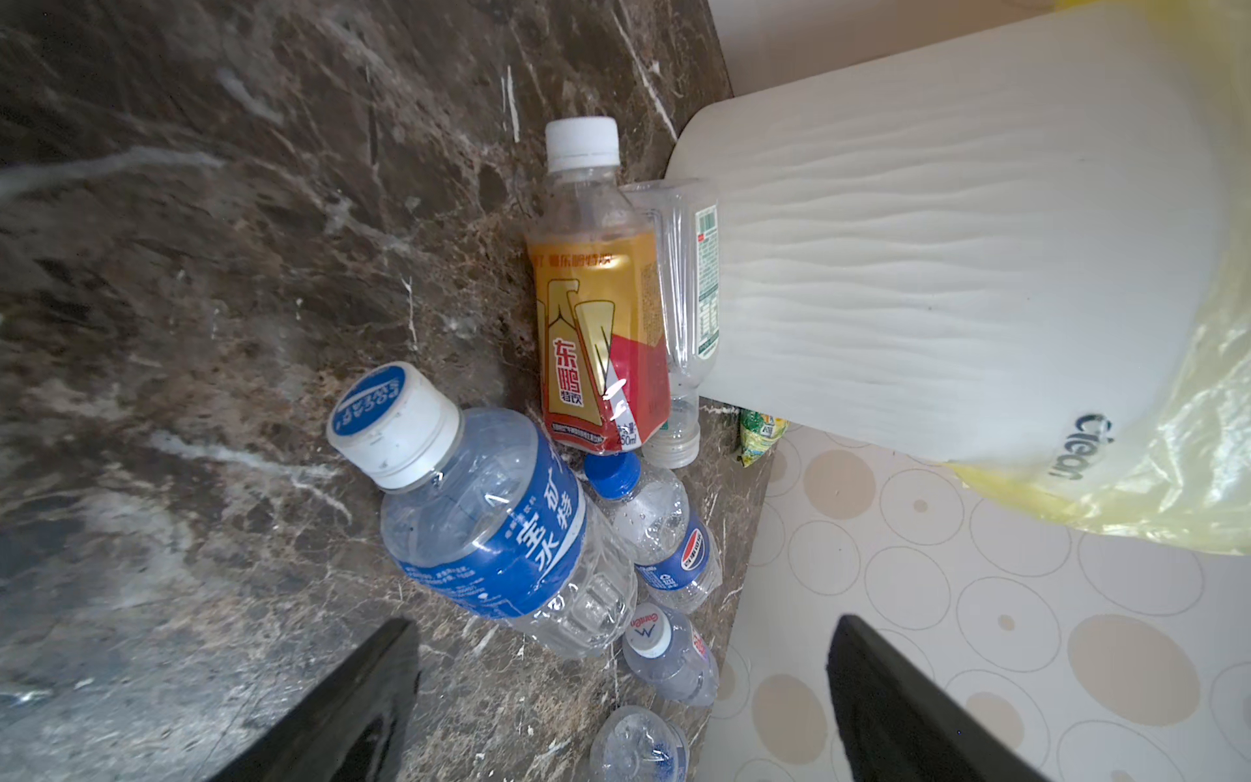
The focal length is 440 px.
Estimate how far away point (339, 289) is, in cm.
14.3
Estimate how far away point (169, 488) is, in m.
0.117
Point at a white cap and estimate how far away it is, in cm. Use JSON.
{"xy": [393, 425], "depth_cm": 12.0}
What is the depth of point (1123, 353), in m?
0.173
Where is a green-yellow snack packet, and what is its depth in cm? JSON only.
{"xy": [762, 430], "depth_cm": 50.5}
